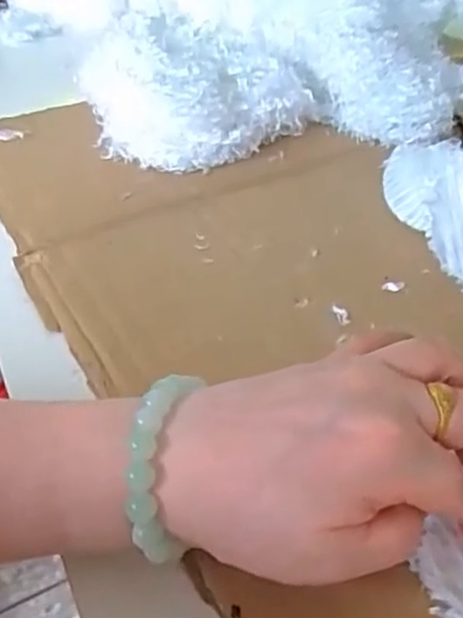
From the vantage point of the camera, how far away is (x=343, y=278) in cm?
39.8

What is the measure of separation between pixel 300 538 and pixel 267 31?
1.707 ft

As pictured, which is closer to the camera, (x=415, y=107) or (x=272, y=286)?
(x=272, y=286)

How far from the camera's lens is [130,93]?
19.24 inches

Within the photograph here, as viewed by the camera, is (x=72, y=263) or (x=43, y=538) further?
(x=72, y=263)

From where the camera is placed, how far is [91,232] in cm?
43.5

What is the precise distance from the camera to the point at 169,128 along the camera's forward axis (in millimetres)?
489

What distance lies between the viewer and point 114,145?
50.4cm

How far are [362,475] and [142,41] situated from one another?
0.395 metres

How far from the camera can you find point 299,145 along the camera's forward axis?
1.733 feet

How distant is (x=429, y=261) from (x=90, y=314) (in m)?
0.203

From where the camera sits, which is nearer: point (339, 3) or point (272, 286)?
point (272, 286)

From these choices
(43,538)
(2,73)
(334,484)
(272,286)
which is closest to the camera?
(334,484)

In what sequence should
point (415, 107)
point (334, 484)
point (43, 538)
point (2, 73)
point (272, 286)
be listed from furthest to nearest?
point (2, 73), point (415, 107), point (272, 286), point (43, 538), point (334, 484)

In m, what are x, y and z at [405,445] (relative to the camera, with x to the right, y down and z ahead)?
(0.056, 0.043, 0.218)

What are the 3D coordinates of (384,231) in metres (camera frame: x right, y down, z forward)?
(0.099, -0.050, 0.432)

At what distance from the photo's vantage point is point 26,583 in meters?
1.102

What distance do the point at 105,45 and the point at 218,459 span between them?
41.3 centimetres

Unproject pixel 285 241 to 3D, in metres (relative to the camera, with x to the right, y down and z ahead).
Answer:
(0.034, -0.043, 0.425)

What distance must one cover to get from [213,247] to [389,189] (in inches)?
5.05

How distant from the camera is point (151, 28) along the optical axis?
0.507 m

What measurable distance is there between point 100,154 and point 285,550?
14.54 inches

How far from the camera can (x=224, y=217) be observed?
0.447m
